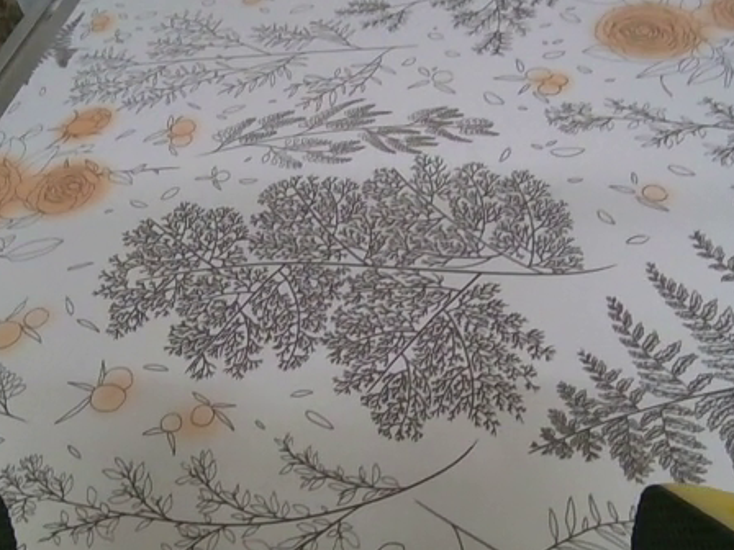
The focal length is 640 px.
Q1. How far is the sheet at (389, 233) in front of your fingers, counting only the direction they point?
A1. approx. 12.9 centimeters

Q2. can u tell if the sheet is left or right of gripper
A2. right

